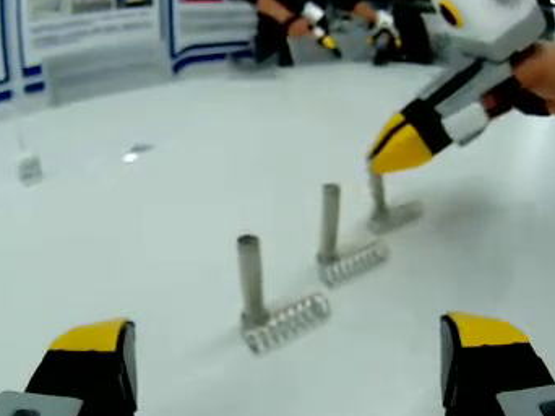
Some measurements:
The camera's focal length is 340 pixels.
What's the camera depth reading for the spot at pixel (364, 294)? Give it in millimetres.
216 millimeters.
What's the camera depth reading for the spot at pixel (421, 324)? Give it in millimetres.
189 millimeters.
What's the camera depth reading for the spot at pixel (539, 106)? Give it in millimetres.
214 millimeters.
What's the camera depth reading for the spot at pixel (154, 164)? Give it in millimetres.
414 millimeters.
